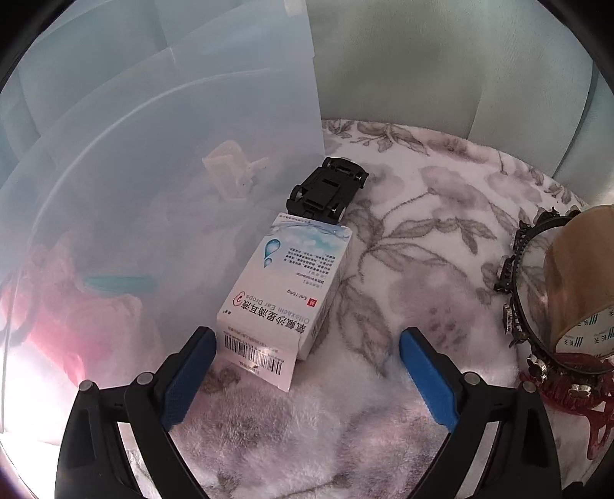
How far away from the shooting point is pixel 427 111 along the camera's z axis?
0.185 m

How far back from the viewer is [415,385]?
9.8 centimetres

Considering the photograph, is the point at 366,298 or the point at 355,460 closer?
the point at 355,460

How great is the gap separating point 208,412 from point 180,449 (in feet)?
0.117

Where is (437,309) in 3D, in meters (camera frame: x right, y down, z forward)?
(0.075, 0.026, 0.117)

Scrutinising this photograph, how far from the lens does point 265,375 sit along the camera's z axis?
0.109 metres

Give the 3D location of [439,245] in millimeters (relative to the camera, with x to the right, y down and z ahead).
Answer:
(90, -12, 140)

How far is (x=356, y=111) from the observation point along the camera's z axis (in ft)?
0.736

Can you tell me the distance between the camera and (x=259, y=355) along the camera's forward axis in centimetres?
10.7

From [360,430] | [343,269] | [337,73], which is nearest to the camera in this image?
[360,430]

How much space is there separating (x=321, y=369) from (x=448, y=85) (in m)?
0.266

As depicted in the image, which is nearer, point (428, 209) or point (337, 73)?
point (428, 209)

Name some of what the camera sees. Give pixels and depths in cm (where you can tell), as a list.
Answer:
- black toy car (327, 190): 15.4 cm
- translucent plastic container (154, 161)
- black headband (514, 291)

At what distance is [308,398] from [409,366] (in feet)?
0.172

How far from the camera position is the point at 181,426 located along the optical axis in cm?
10.2

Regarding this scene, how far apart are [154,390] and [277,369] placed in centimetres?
5.8

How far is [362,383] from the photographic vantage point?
0.344 feet

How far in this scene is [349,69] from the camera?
17.5 cm
